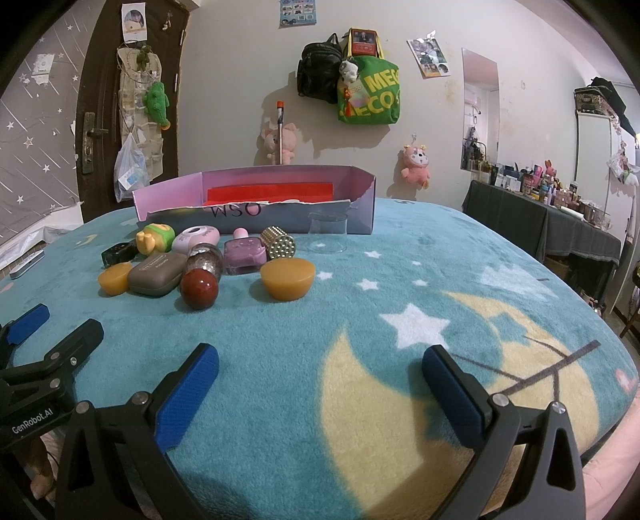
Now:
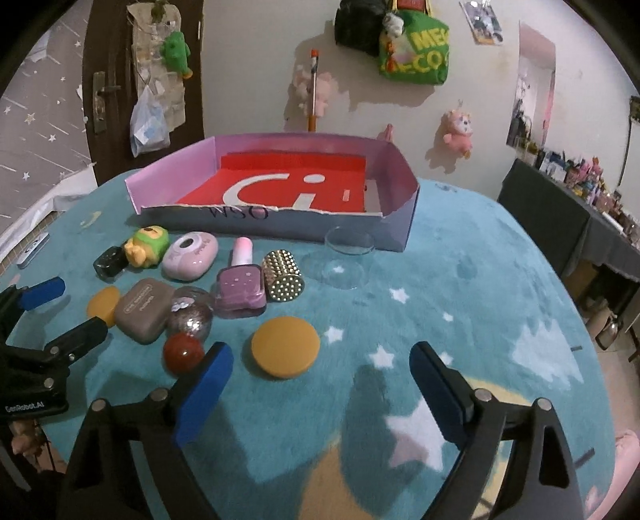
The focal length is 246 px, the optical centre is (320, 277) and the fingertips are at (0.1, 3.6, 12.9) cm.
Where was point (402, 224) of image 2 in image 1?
[367, 208]
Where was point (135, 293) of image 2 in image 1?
[149, 260]
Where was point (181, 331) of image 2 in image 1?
[198, 268]
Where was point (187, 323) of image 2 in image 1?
[204, 263]
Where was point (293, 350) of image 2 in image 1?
[296, 269]
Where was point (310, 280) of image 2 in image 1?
[299, 251]
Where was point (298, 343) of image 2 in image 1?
[298, 268]
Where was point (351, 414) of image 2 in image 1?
[351, 316]
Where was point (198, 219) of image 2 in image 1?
[199, 222]
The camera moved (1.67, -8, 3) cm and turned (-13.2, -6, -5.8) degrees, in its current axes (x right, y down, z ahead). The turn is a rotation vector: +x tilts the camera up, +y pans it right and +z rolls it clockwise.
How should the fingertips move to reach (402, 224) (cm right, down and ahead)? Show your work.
Same point in image 1: (367, 208)
Lens distortion: small
With the camera's turn undone = (367, 208) rotated by (13.2, 6, 5.8) degrees = (411, 146)
Disparity in y = 146 - 224 = -78 px
Pixels from centre = 146 - 277 = -131 px
Depth = (focal length × move down - pixels from centre × move ahead) / disparity = (246 × (-8) - (-131) × 3) / (-78) = (-1968 - (-393)) / (-78) = -1575 / (-78) = 20.2 cm
Right of the camera ≈ 7.2 cm
Down from the camera ≈ -4.7 cm
From the fingertips = (right, down, depth) - fingertips = (7.2, -4.7, 20.2) - (0.1, 3.6, 12.9) = (7.1, -8.3, 7.3) cm
Would the fingertips close on that exact spot? no
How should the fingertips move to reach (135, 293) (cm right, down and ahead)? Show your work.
Same point in image 1: (149, 260)
Lens distortion: too large to triangulate
Depth by eye ≈ 14.7 cm
Right of the camera ≈ -14.0 cm
Down from the camera ≈ 1.2 cm
From the fingertips = (right, down, depth) - fingertips = (-14.0, 1.2, 14.7) - (0.1, 3.6, 12.9) = (-14.1, -2.4, 1.8) cm
Would the fingertips close on that exact spot? no
